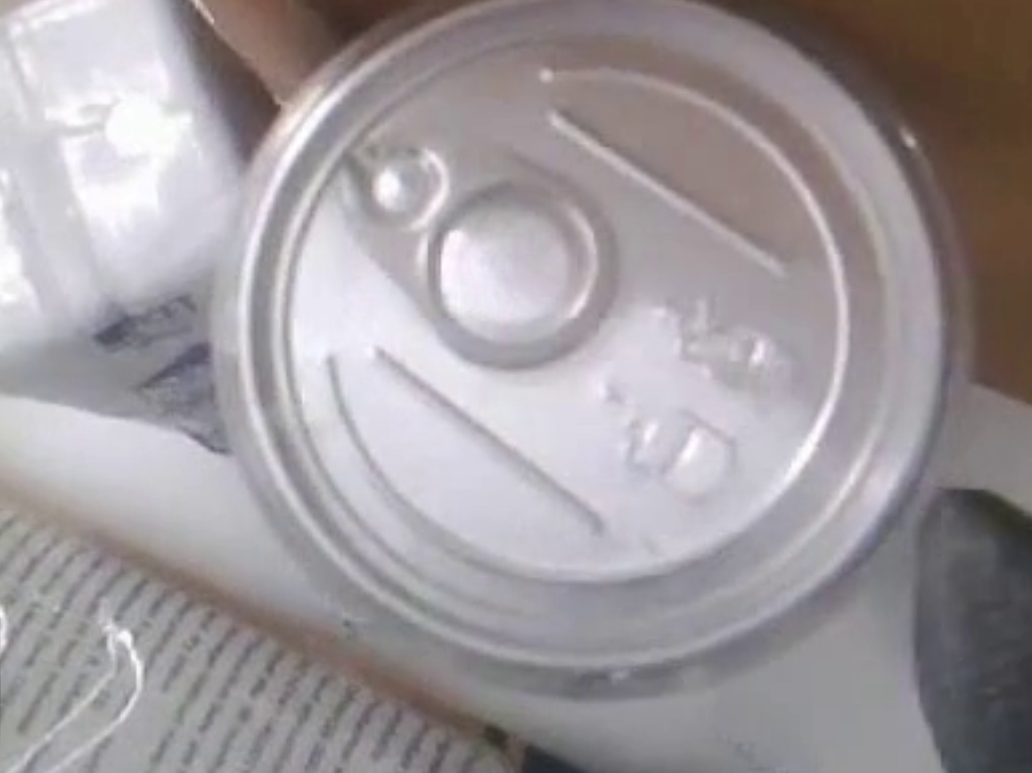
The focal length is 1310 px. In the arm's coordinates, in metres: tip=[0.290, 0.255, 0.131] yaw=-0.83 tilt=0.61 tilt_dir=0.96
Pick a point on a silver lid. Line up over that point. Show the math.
Silver lid: at (589, 322)
Where the gripper would land: (445, 632)
Offset right in the picture: about 0.014 m
Offset up in the picture: about 0.029 m
Picture right, in the arm's axes = (cos(yaw), sin(yaw)) = (cos(-0.83), sin(-0.83)) = (0.675, -0.738)
Picture up, in the arm's axes = (-sin(yaw), cos(yaw)) = (0.738, 0.675)
Move = offset right * picture right + offset up * picture up = 0.014 * (0.675, -0.738) + 0.029 * (0.738, 0.675) = (0.031, 0.009) m
Target = tip + move = (0.290, 0.255) + (0.031, 0.009) = (0.321, 0.264) m
Distance to move = sqrt(0.031^2 + 0.009^2) = 0.032 m
Lined up already (within 0.02 m)? 0.032 >= 0.02, so no
